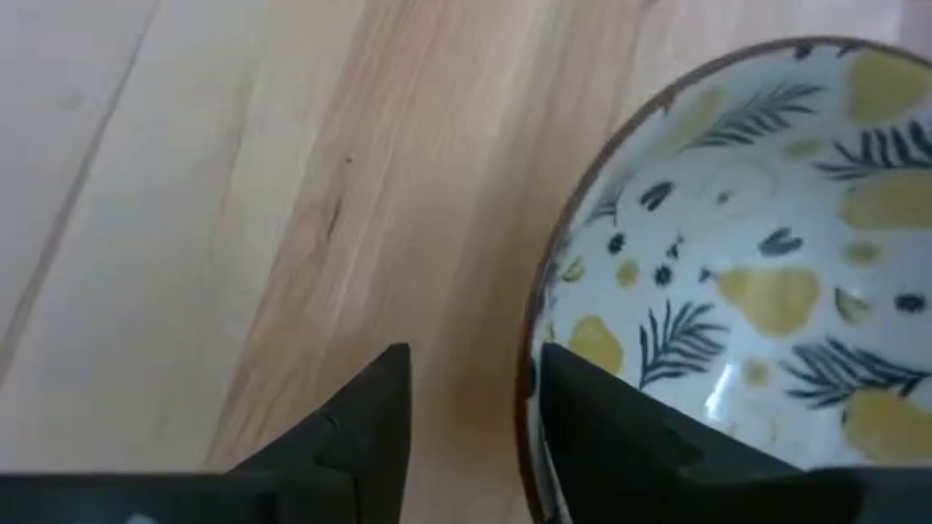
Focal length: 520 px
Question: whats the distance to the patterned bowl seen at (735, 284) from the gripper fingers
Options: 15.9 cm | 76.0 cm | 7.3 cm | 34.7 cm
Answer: 7.3 cm

